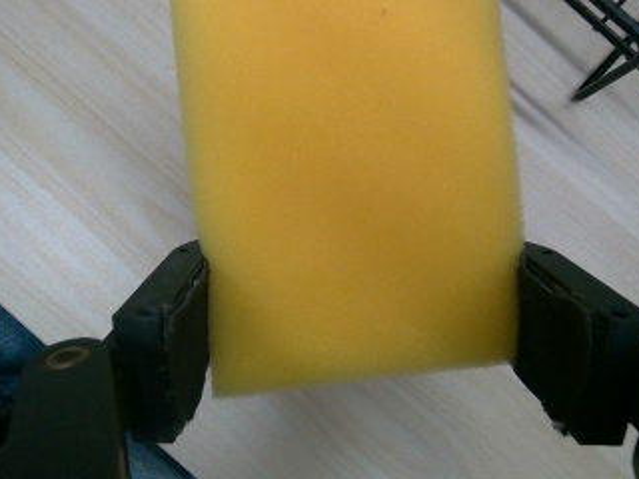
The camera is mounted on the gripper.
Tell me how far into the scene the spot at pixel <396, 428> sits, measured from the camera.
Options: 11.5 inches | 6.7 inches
6.7 inches
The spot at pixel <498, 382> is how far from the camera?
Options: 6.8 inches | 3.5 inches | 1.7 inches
6.8 inches
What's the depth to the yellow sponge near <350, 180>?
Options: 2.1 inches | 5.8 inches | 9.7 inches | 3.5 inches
3.5 inches
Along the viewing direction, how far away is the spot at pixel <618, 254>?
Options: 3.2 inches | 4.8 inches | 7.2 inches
7.2 inches
